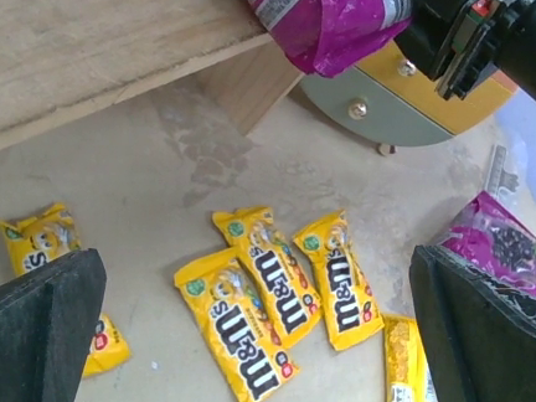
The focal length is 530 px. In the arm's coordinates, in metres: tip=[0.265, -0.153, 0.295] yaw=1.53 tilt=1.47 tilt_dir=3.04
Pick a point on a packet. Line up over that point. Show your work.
Packet: at (214, 283)
Where the gripper would land: (170, 331)
Gap right in the picture ≈ 0.095 m
Gap up in the picture ≈ 0.113 m
Picture right, in the arm's axes = (cos(yaw), sin(yaw)) = (cos(1.53), sin(1.53)) = (0.041, 0.999)
Picture up, in the arm's axes = (-sin(yaw), cos(yaw)) = (-0.999, 0.041)
Move = gap right × picture right + gap up × picture up = 0.095 × (0.041, 0.999) + 0.113 × (-0.999, 0.041) = (-0.109, 0.100) m
Target = tip + move = (0.265, -0.153) + (-0.109, 0.100) = (0.156, -0.053) m
Distance to move = √((-0.109)² + 0.100²) = 0.148 m
Lined up already (within 0.02 m)? 0.148 ≥ 0.02, so no
